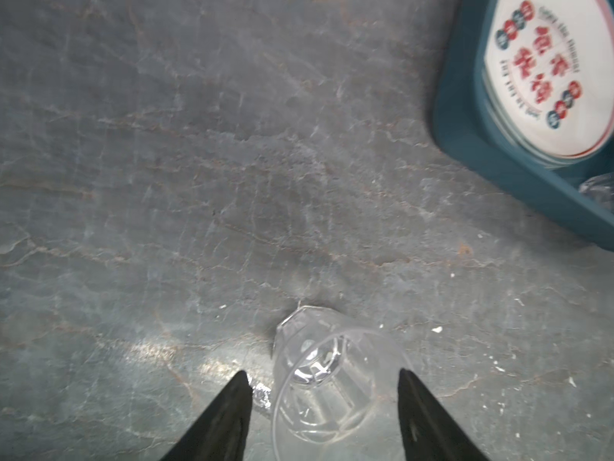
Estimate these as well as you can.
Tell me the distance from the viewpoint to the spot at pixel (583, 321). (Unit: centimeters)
30.2 cm.
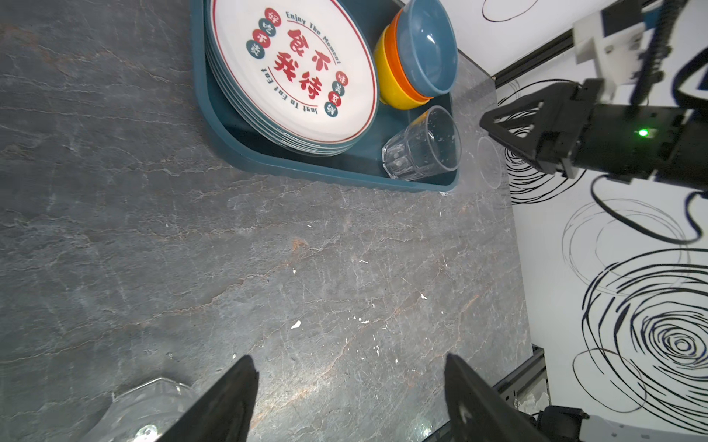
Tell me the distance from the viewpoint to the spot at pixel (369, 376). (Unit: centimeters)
31.8 cm.
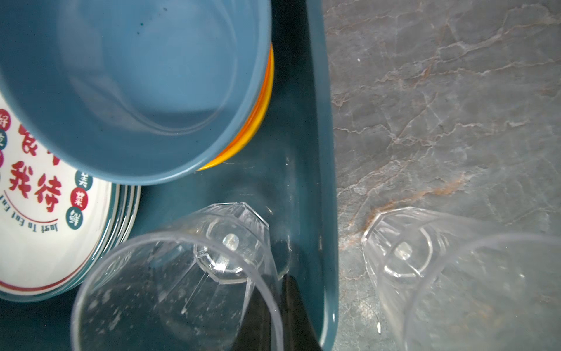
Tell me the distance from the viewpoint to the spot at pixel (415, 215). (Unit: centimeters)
16.2 cm.
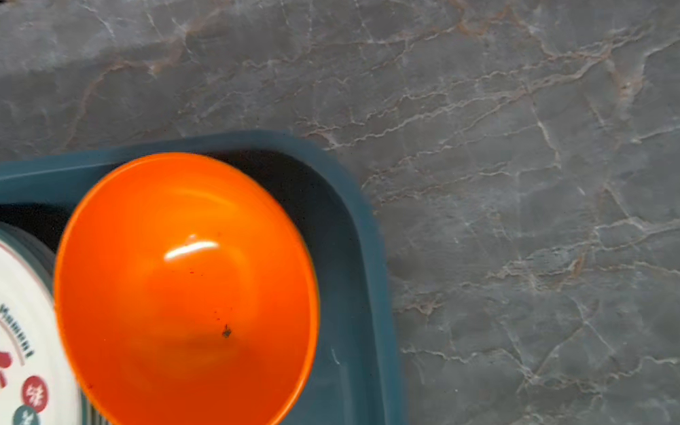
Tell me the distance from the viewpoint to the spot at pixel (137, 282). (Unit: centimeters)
19.3 cm.
